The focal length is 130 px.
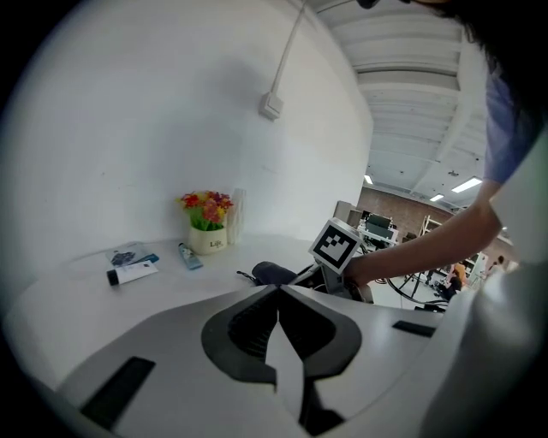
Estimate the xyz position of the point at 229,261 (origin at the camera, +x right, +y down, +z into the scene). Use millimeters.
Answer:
(-145, 123, 378)

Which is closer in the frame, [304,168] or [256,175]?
[256,175]

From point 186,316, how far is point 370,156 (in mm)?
4197

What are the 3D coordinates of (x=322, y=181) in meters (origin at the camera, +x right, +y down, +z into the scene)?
(0.348, -0.300, 0.916)

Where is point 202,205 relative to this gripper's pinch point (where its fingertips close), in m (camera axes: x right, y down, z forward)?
(-0.210, -0.097, 0.217)

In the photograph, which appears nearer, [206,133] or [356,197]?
[206,133]

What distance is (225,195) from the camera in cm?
40.6

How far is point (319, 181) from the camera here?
0.892 m

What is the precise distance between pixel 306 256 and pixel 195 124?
0.639 meters

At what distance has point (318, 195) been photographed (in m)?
0.933

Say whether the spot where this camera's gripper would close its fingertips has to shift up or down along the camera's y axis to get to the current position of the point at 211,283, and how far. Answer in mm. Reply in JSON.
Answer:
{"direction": "down", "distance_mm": 96}

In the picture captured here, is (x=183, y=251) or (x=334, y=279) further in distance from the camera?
(x=183, y=251)

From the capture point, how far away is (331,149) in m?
0.867

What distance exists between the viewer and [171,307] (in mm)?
181

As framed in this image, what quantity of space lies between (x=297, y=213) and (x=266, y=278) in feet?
1.950

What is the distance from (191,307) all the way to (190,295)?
0.759ft

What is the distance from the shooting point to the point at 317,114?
2.114ft

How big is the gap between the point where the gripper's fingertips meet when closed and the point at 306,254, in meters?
0.472

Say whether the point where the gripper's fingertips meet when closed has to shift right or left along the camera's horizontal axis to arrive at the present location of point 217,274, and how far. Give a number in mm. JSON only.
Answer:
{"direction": "left", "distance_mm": 163}

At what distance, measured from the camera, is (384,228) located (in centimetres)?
293.8

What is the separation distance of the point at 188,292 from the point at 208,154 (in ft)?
1.356

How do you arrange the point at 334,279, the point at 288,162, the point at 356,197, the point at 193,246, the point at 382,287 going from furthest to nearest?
the point at 356,197 → the point at 288,162 → the point at 382,287 → the point at 193,246 → the point at 334,279

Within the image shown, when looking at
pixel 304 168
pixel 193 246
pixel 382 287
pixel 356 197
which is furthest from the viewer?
pixel 356 197

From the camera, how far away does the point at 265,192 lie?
0.601 metres

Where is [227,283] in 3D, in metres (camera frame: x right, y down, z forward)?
(-0.120, 0.154, 0.293)

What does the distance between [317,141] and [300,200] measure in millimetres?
400

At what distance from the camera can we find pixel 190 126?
306 mm
